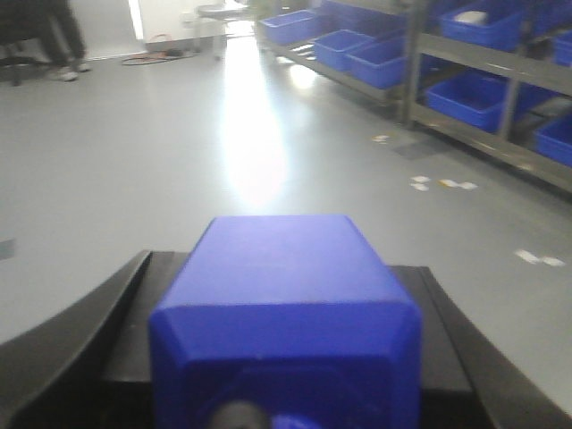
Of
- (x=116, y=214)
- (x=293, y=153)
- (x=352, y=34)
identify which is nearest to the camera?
(x=116, y=214)

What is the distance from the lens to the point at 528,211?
1.891 metres

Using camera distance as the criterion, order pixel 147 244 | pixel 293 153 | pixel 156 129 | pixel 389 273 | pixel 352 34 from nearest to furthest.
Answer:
pixel 389 273 → pixel 147 244 → pixel 293 153 → pixel 156 129 → pixel 352 34

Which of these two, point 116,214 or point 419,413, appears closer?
point 419,413

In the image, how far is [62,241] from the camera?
1759 mm

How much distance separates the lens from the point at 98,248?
67.90 inches

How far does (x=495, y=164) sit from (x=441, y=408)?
7.958 ft

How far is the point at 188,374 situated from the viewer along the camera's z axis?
2.47 inches

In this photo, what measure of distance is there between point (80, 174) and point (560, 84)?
219.9cm

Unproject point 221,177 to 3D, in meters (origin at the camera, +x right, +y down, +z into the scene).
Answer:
(-0.276, -0.077, 2.203)

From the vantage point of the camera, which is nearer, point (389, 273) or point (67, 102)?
point (389, 273)

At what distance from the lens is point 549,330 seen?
1357mm

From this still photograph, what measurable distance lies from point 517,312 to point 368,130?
1.462 metres

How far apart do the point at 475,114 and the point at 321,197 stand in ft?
2.884

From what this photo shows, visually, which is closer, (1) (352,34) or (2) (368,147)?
(2) (368,147)

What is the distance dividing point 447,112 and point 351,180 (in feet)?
2.215

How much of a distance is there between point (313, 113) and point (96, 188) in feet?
4.774

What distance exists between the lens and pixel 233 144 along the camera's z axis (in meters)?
2.532

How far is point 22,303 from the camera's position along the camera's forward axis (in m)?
1.477

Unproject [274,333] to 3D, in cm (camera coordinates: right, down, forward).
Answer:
(0.0, 2.2, 6.8)

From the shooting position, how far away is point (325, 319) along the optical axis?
6.9 centimetres

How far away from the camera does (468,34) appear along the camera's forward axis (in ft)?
6.966

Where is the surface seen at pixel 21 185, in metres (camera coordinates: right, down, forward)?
(-1.232, -0.034, 2.142)
